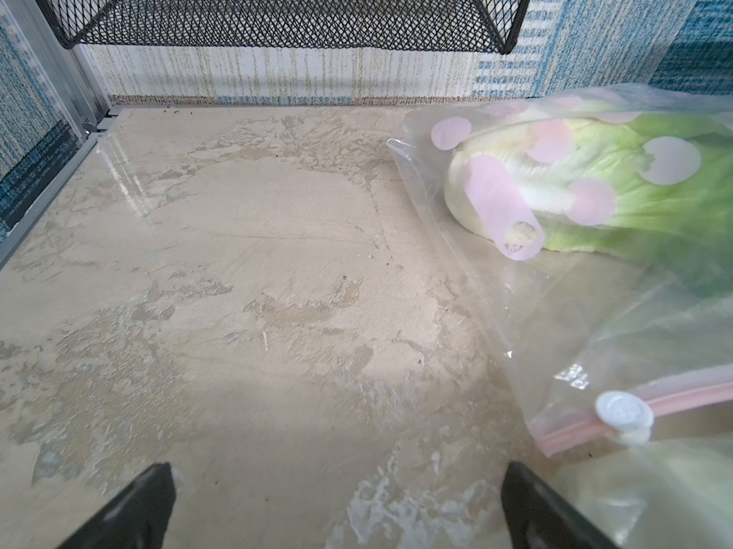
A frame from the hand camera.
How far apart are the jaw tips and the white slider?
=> ~0.11 metres
